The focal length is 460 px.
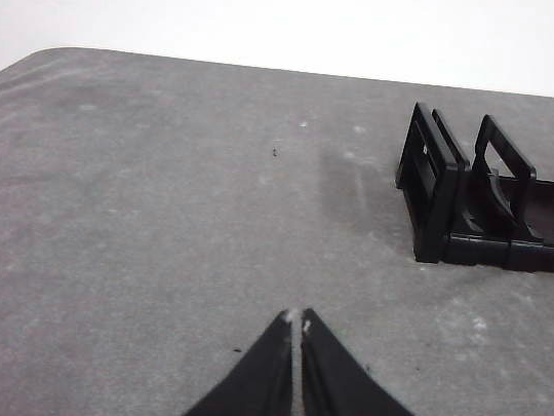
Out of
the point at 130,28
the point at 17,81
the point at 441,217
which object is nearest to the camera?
the point at 441,217

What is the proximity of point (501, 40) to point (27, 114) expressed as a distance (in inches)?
24.39

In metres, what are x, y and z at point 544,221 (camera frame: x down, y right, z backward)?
(0.011, 0.223, -0.382)

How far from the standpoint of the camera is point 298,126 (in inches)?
20.78

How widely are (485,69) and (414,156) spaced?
39.0 cm

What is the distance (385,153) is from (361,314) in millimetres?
243

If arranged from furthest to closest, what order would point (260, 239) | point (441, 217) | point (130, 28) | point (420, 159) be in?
point (130, 28), point (420, 159), point (260, 239), point (441, 217)

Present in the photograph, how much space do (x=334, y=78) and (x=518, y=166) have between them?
16.47 inches

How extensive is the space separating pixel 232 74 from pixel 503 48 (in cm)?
39.3

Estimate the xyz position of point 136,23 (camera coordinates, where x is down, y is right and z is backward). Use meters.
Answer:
(-0.267, -0.202, -0.689)

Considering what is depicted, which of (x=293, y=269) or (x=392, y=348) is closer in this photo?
(x=392, y=348)

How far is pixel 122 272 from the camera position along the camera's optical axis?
0.303 metres

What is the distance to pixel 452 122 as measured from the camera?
1.895 feet

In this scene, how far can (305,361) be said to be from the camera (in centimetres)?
10.7

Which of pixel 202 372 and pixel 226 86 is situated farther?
pixel 226 86

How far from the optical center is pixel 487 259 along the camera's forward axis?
1.089 feet

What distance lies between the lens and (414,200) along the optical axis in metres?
0.376

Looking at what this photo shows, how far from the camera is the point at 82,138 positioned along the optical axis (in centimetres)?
46.0

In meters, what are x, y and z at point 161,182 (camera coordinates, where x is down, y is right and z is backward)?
(-0.022, -0.098, -0.401)

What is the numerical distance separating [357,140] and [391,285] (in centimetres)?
23.7

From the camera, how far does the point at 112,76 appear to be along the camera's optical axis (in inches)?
24.24

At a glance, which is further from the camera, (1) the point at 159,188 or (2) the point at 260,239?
(1) the point at 159,188

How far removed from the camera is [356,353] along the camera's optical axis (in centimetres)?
25.9
